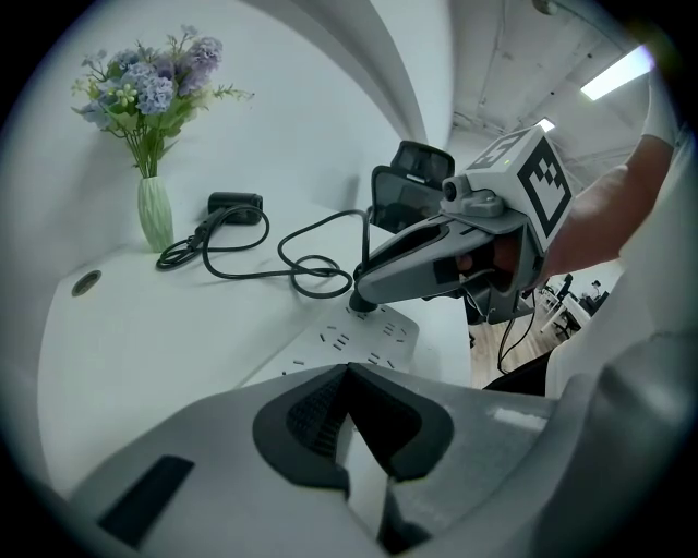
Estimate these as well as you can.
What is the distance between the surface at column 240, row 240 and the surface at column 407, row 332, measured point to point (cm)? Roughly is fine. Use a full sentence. distance from the surface at column 240, row 240 to the surface at column 407, row 332 is roughly 33cm
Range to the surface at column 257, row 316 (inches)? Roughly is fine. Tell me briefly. The surface at column 257, row 316 sits 6in from the camera.
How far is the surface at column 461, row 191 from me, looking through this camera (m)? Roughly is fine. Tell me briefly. The surface at column 461, row 191 sits 0.11m from the camera.
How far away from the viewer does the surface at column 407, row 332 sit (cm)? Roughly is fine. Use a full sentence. Measured from the camera, the surface at column 407, row 332 is 15cm away.
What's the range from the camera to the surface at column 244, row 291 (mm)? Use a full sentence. Seen from the camera, the surface at column 244, row 291 lies at a depth of 188mm.
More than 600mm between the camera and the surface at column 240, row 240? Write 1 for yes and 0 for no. 0
